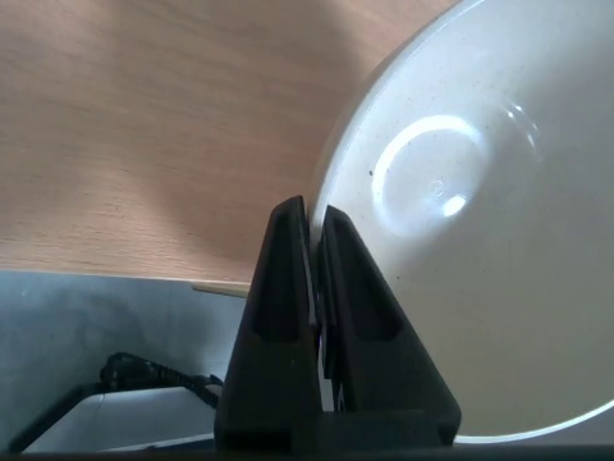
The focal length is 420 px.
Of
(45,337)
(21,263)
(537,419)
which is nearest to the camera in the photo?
(21,263)

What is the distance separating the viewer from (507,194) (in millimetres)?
193

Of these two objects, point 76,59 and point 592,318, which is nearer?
point 76,59

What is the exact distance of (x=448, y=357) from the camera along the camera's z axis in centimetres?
17.5

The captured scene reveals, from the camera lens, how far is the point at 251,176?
6.82 inches

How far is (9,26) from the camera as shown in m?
0.125

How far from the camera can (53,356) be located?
772 millimetres

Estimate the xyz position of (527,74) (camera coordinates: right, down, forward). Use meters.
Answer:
(0.084, -0.059, 0.164)

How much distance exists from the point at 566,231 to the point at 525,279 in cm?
2.7

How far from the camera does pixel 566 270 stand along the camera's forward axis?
0.621 feet

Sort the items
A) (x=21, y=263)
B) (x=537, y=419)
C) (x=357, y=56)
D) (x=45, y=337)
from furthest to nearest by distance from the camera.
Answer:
(x=45, y=337) > (x=357, y=56) > (x=537, y=419) > (x=21, y=263)

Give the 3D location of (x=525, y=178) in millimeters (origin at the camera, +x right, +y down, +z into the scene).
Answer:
(96, -23, 190)

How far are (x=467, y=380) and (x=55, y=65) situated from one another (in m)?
0.191

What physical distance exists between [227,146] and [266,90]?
35 millimetres

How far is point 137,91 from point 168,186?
0.036m

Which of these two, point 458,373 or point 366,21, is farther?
point 366,21

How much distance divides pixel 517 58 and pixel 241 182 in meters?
0.113

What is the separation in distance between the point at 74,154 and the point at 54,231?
0.026 metres

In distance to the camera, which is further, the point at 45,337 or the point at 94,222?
the point at 45,337

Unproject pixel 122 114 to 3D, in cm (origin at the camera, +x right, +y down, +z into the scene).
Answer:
(-6.5, -4.1, 14.4)

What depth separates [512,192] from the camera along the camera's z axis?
0.631 feet

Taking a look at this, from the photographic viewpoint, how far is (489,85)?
16.5cm

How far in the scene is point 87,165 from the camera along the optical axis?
0.441 feet
